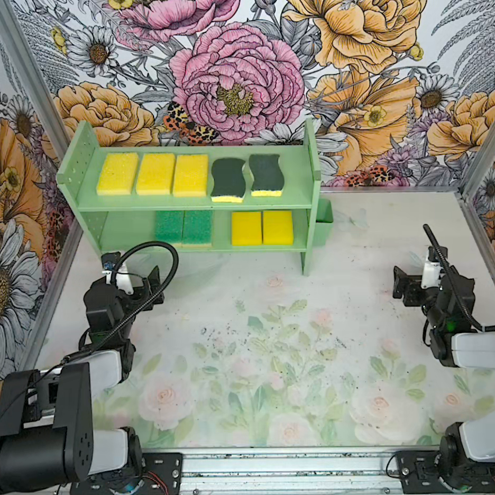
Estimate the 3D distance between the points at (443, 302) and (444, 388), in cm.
23.2
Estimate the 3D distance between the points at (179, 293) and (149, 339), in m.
0.138
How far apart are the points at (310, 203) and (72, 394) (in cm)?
54.1
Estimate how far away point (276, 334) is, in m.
0.939
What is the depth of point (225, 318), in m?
0.961
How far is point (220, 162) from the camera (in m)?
0.895
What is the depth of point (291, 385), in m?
0.864
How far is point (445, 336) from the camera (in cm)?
72.4
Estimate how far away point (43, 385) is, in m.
0.496
